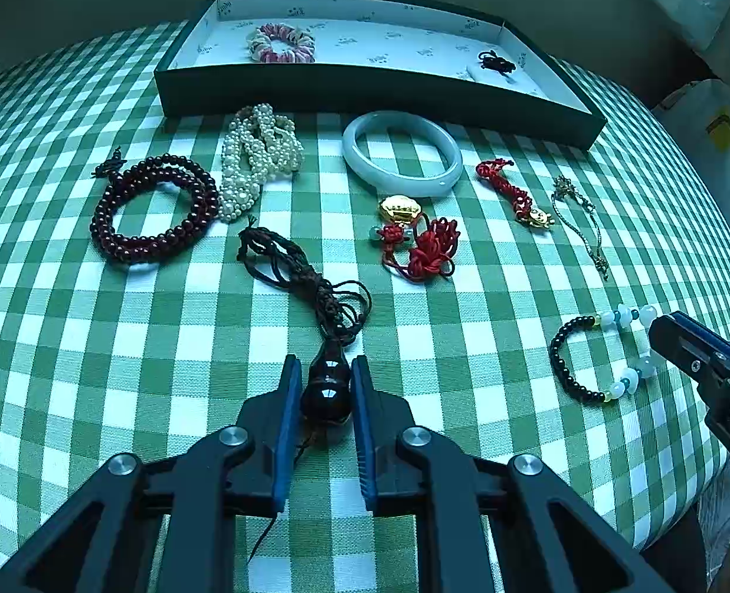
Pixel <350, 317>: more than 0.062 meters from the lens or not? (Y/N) Y
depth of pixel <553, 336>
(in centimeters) about 15.8 centimeters
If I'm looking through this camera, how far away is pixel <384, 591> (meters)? about 0.096 meters
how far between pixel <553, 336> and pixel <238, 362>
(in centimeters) about 14.0 centimeters
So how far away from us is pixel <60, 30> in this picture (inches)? about 12.2 inches
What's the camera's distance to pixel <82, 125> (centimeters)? about 17.7 centimeters
